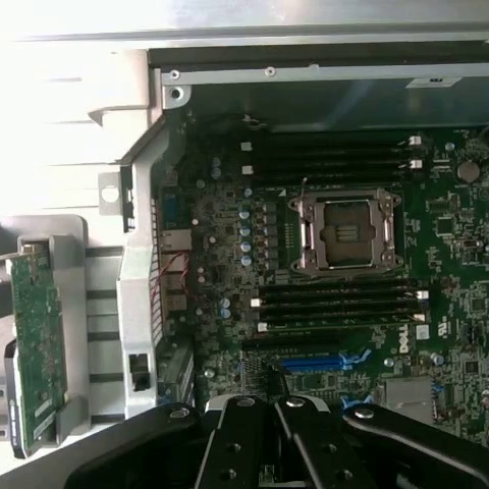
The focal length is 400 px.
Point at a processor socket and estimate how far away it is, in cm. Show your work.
Location: (345, 224)
Endpoints: (300, 234), (393, 231)
Apparent size = sqrt((393 - 300)^2 + (234 - 231)^2) = 93 px
Physical size: about 8.4 cm
Depth = focal length * physical size / apparent size = 400 * 8.4 / 93 = 36.1 cm
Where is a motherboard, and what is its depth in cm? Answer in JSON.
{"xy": [328, 260], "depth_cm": 35.9}
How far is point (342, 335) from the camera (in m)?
0.363
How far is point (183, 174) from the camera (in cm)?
35.6
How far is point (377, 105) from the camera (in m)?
0.294
